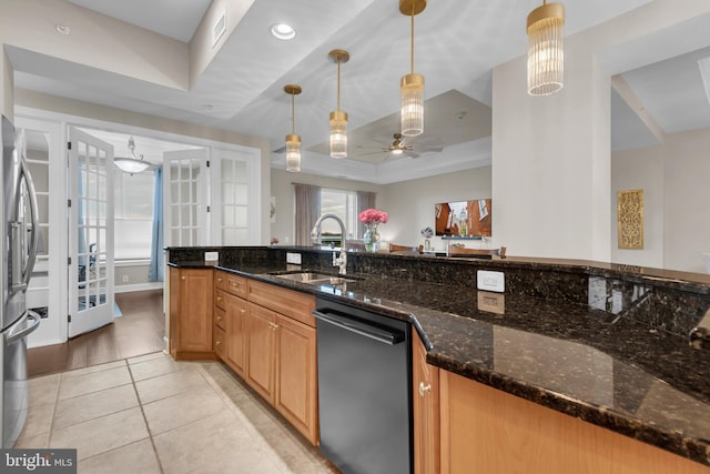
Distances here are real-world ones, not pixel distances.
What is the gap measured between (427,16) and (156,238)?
22.1ft

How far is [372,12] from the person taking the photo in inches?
80.3

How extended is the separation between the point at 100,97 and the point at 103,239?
1729 mm

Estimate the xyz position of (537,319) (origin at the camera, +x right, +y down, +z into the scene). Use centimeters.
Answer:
(60, 27, 106)

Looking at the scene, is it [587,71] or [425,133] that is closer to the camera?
[587,71]

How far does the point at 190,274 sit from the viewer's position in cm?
296

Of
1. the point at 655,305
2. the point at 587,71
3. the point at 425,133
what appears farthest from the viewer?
the point at 425,133

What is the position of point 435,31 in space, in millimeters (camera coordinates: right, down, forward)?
(553, -1412, 2234)

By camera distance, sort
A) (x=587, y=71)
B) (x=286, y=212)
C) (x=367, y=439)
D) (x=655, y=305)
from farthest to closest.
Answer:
(x=286, y=212) > (x=587, y=71) > (x=367, y=439) > (x=655, y=305)

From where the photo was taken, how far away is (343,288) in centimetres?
169

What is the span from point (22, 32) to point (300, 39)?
76.8 inches

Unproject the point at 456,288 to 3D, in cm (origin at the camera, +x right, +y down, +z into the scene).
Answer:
(51, 26, 164)

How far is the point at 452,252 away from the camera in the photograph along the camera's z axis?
6.51ft

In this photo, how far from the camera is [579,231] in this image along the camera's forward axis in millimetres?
2275

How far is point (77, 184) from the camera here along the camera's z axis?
361 centimetres

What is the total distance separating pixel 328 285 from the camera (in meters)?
1.80

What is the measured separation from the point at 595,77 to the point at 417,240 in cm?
569

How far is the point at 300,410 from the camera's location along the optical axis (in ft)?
5.78

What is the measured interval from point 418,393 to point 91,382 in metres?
2.79

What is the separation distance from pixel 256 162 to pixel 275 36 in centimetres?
272

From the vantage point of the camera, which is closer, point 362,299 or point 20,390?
point 362,299

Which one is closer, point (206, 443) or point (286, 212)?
point (206, 443)

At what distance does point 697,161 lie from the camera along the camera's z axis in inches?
191
